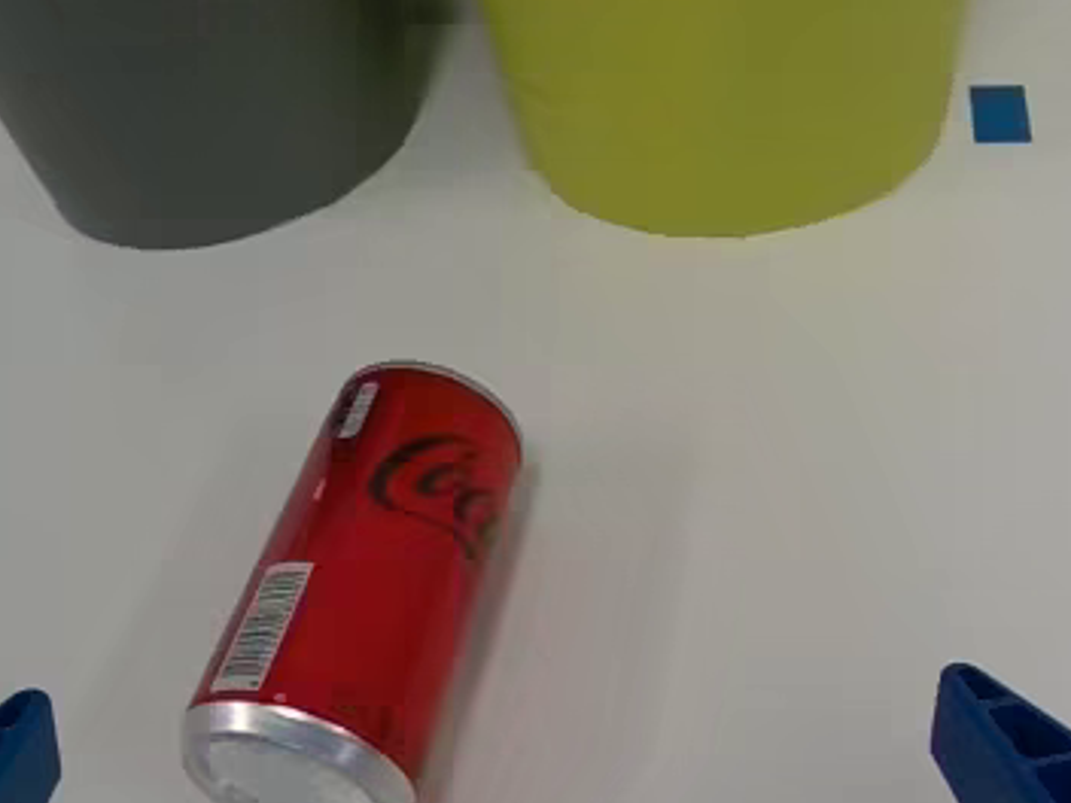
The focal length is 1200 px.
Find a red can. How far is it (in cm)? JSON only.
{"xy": [333, 679], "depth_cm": 24.2}
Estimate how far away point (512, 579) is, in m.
0.315
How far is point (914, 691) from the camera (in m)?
0.272
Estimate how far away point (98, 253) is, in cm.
46.3
